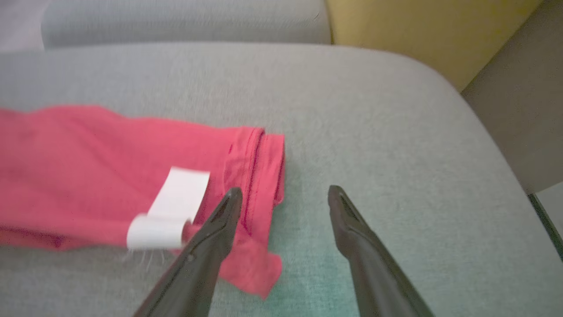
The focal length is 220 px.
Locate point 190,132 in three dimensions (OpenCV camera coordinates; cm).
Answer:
(-6.4, -3.1, 15.1)

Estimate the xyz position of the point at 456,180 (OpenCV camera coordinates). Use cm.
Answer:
(15.4, 0.4, 18.8)

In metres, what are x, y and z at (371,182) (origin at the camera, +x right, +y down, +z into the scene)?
(0.072, 0.005, 0.174)

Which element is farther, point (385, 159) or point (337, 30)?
point (337, 30)

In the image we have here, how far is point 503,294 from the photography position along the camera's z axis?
0.145 metres

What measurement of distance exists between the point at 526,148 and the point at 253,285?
1.838ft

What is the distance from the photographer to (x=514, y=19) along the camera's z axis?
32.9 cm

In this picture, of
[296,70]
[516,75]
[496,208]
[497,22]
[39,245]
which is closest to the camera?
[39,245]

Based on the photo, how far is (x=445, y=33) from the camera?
35.2 centimetres

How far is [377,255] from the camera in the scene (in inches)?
2.67

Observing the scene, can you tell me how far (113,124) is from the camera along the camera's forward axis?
0.491ft

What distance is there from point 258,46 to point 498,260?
1.050 ft

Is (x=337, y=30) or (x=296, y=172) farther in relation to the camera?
(x=337, y=30)

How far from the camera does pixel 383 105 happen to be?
0.742ft

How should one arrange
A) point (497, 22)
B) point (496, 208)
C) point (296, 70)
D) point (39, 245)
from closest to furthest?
1. point (39, 245)
2. point (496, 208)
3. point (296, 70)
4. point (497, 22)

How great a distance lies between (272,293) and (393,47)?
0.436 m

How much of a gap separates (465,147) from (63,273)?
1.114ft

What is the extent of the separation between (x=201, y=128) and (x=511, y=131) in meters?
0.571

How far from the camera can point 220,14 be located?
366 millimetres

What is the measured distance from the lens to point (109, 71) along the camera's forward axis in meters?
0.222

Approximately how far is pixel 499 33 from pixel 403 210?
1.428 ft

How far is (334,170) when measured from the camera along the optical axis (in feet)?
0.580

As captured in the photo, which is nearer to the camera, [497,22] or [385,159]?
[385,159]
